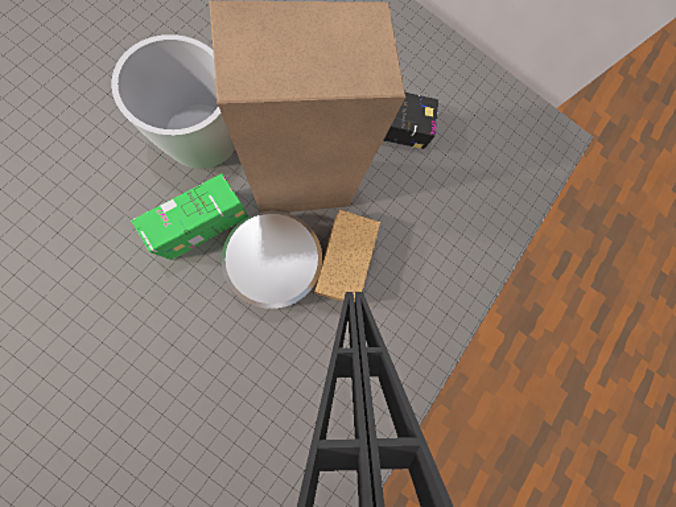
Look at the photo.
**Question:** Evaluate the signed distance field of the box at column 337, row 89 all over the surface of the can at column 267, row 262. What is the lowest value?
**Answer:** 0.7 centimeters

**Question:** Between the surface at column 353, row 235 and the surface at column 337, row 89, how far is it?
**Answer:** 14.2 centimeters

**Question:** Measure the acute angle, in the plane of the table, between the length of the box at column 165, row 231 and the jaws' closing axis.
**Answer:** 32 deg

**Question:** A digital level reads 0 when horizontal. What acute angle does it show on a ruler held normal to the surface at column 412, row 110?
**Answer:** 90 deg

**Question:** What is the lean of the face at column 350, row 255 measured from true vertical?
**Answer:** 90 deg

